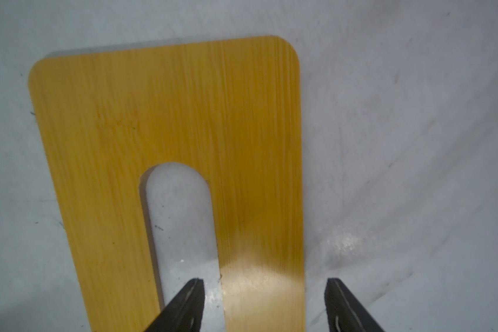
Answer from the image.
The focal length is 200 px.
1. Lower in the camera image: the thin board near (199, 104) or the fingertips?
the fingertips
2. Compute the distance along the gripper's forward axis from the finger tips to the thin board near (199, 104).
3 cm
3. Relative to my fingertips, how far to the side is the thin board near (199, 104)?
3 cm to the left
